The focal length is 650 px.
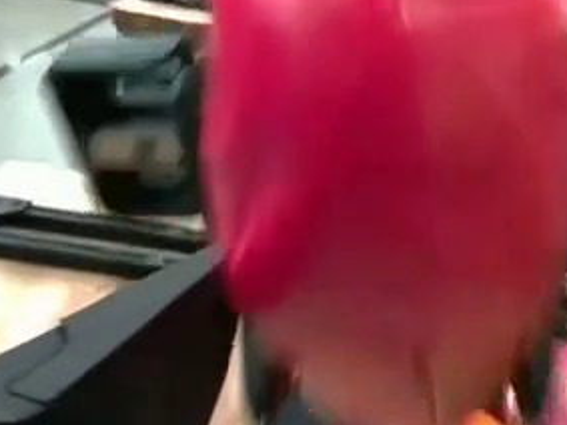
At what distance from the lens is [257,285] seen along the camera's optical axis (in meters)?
0.096

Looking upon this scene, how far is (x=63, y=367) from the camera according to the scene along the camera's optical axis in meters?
0.070

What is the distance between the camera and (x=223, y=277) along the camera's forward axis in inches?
3.94

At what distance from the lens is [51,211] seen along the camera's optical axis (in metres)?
0.716

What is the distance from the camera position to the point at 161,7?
1656 millimetres

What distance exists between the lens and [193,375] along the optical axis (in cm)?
9.3

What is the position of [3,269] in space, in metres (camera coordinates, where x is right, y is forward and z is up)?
(-0.249, 0.653, -0.050)

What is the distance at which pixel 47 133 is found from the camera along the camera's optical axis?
2.915 m

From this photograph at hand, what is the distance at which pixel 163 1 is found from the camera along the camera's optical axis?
66.76 inches

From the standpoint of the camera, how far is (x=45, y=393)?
0.066 meters
